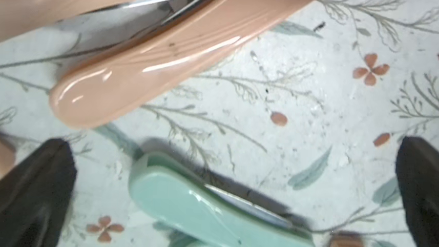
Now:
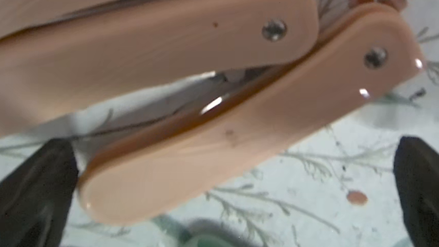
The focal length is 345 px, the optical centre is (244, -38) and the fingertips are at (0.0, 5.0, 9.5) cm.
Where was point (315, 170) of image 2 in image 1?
[244, 92]
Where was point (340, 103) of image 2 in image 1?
[255, 23]
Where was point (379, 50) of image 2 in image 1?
out of view
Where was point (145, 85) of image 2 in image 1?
[108, 4]
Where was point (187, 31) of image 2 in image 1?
out of view
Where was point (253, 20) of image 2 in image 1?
out of view
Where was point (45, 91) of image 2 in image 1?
[31, 5]
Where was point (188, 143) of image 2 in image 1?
[139, 53]
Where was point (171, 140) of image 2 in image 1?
[126, 52]
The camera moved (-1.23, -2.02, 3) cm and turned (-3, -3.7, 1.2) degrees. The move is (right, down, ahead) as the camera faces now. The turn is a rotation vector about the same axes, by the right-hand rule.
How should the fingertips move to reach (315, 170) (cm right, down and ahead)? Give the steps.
Same point in image 1: (244, 92)
Lens distortion: small
With the camera's turn undone = (244, 92) rotated by (3, 3.7, -1.2) degrees = (269, 72)
Shift in y = 72 - 170 = -98 px
Pixels from centre = 72 - (-38) = 110 px
Depth = (focal length × move down - pixels from centre × move ahead) / shift = (345 × (-2.02) - 110 × 3) / (-98) = (-696.9 - 330) / (-98) = -1026.9 / (-98) = 10.5 cm
Right of the camera ≈ 2.2 cm
Down from the camera ≈ 5.9 cm
Offset = (right, down, depth) - fingertips = (2.2, 5.9, 10.5) - (0.0, 5.0, 9.5) = (2.2, 0.9, 1.0) cm
Between the fingers? maybe
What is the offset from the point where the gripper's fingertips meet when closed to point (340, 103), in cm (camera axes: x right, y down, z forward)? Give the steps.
Same point in image 1: (255, 23)
Lens distortion: small
With the camera's turn undone = (255, 23) rotated by (3, 3.7, -1.2) degrees = (278, 4)
Shift in y = 4 - 103 = -99 px
Pixels from centre = 4 - (-38) = 42 px
Depth = (focal length × move down - pixels from centre × move ahead) / shift = (345 × (-2.02) - 42 × 3) / (-99) = (-696.9 - 126) / (-99) = -822.9 / (-99) = 8.3 cm
Right of the camera ≈ 2.3 cm
Down from the camera ≈ 3.2 cm
Offset = (right, down, depth) - fingertips = (2.3, 3.2, 8.3) - (0.0, 5.0, 9.5) = (2.3, -1.8, -1.2) cm
Between the fingers? no
